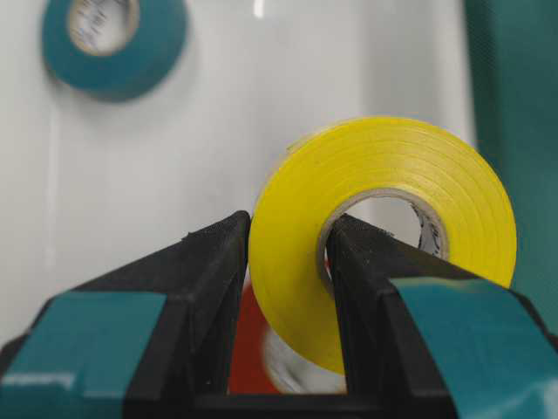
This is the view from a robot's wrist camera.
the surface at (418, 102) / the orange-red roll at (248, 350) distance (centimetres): 12.4
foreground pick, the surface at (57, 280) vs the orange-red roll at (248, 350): orange-red roll at (248, 350)
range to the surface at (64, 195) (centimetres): 27.7
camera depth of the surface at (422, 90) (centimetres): 23.4
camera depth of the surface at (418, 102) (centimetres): 23.3
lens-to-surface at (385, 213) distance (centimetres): 23.1
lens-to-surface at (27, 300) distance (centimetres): 26.4
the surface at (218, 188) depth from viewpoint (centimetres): 25.3
